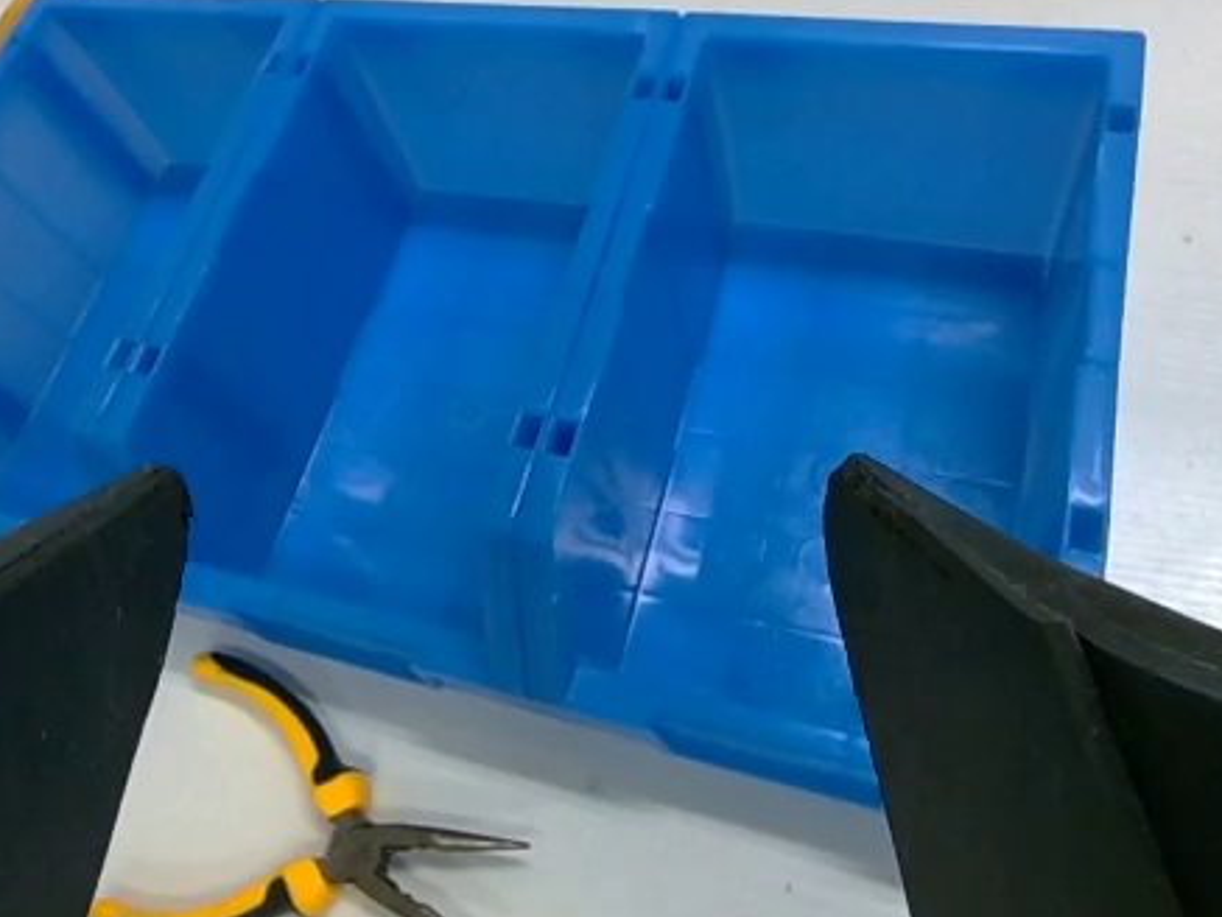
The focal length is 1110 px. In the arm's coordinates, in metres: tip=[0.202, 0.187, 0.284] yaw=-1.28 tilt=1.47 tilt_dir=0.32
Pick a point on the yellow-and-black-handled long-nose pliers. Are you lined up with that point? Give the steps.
Yellow-and-black-handled long-nose pliers: at (362, 848)
Spot straight below the gripper: (736, 839)
Offset right in the image ≈ -0.124 m
Offset up in the image ≈ 0.001 m
Image right, in the arm's axes = (cos(yaw), sin(yaw)) = (cos(-1.28), sin(-1.28)) = (0.287, -0.958)
Image up, in the arm's axes = (-sin(yaw), cos(yaw)) = (0.958, 0.287)
Move = offset right × image right + offset up × image up = -0.124 × (0.287, -0.958) + 0.001 × (0.958, 0.287) = (-0.035, 0.119) m
Target = tip + move = (0.202, 0.187) + (-0.035, 0.119) = (0.167, 0.306) m
Distance to move = √((-0.035)² + 0.119²) = 0.124 m
Lined up (within 0.02 m)? 0.124 ≥ 0.02, so no
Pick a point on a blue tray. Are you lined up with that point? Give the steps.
Blue tray: at (507, 317)
Spot straight below the gripper: (736, 839)
Offset right in the image ≈ -0.075 m
Offset up in the image ≈ 0.212 m
Image right, in the arm's axes = (cos(yaw), sin(yaw)) = (cos(-1.28), sin(-1.28)) = (0.287, -0.958)
Image up, in the arm's axes = (-sin(yaw), cos(yaw)) = (0.958, 0.287)
Move = offset right × image right + offset up × image up = -0.075 × (0.287, -0.958) + 0.212 × (0.958, 0.287) = (0.182, 0.133) m
Target = tip + move = (0.202, 0.187) + (0.182, 0.133) = (0.384, 0.320) m
Distance to move = √(0.182² + 0.133²) = 0.225 m
Lined up (within 0.02 m)? 0.225 ≥ 0.02, so no
